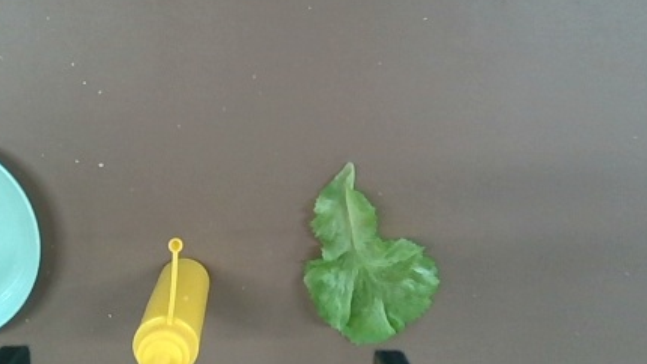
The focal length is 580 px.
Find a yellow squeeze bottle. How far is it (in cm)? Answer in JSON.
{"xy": [170, 330], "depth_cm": 40.9}
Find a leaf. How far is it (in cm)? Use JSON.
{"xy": [370, 283], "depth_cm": 54.5}
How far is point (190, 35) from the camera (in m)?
0.53
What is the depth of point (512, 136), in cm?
53.3
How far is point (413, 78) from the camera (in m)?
0.53
